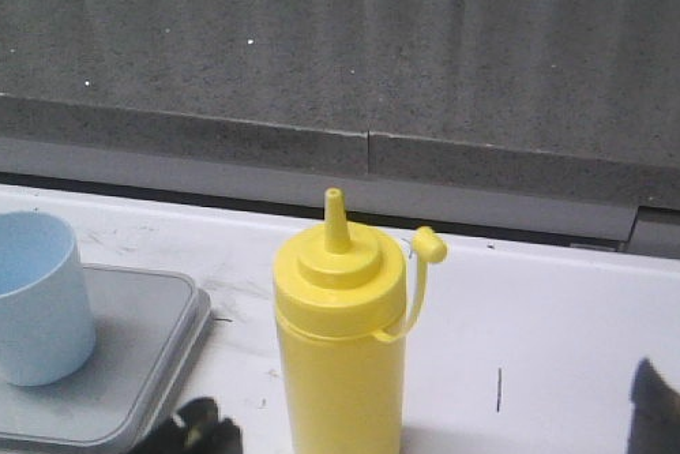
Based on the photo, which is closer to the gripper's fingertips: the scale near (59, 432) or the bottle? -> the bottle
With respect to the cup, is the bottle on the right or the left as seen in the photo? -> right
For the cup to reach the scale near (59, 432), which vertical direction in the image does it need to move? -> down
